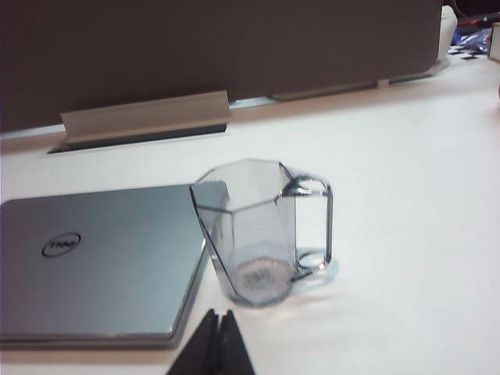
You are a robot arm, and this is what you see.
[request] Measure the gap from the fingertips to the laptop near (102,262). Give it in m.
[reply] Approximately 0.290 meters
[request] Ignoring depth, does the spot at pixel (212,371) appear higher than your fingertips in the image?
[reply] No
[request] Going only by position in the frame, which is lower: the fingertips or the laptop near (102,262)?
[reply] The fingertips
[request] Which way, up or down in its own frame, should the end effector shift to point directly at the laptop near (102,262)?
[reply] Down
